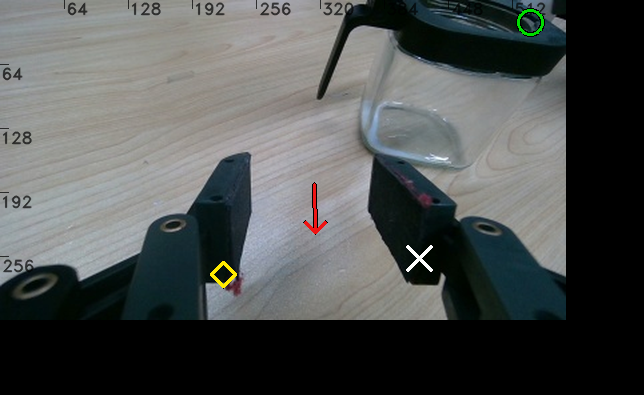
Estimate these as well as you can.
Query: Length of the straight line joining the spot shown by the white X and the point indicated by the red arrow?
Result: 72 millimetres
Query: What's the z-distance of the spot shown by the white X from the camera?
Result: 73 millimetres
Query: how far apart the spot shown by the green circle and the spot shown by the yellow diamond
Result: 185 millimetres
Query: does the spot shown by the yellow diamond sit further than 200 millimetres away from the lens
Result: Nope
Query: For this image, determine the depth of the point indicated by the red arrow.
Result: 141 millimetres
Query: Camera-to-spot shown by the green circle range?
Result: 145 millimetres
